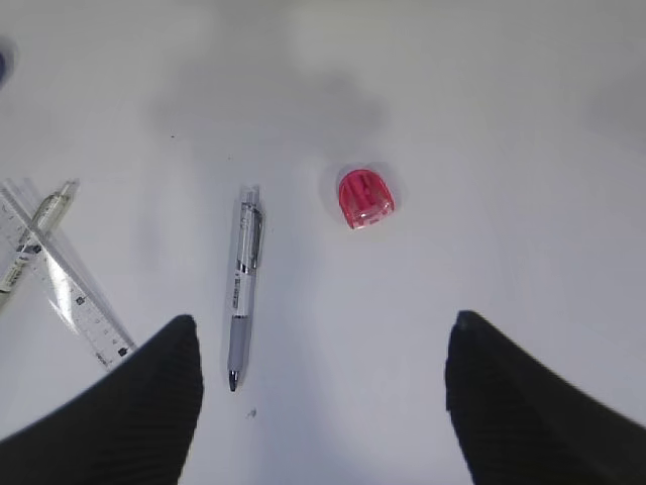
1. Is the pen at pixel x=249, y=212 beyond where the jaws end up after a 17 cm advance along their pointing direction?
Yes.
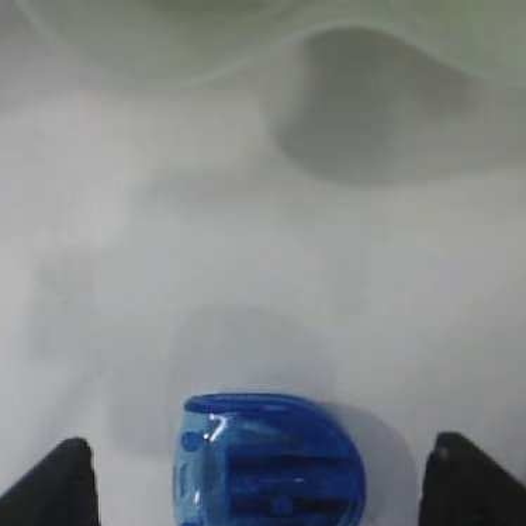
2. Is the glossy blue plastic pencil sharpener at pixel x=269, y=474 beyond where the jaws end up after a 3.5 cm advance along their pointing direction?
No.
